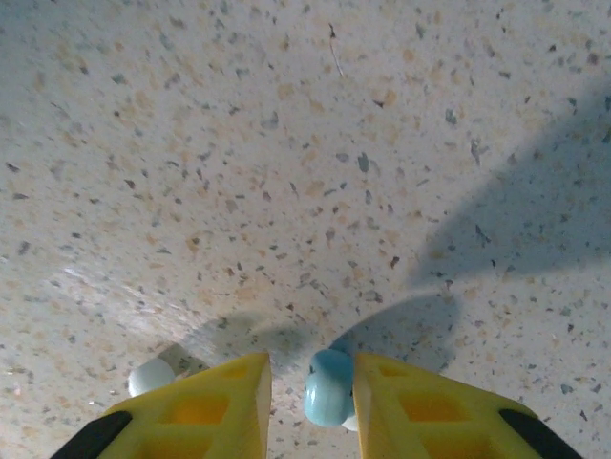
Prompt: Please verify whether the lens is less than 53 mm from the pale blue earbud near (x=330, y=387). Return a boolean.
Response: false

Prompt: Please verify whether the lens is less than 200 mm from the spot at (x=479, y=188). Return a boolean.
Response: true

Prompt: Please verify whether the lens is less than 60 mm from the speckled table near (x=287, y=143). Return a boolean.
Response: false

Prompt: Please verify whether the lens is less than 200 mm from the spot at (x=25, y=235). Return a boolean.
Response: true

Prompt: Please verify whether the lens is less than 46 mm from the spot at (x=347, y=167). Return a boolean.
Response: false

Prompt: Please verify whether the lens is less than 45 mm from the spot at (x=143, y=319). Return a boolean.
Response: false

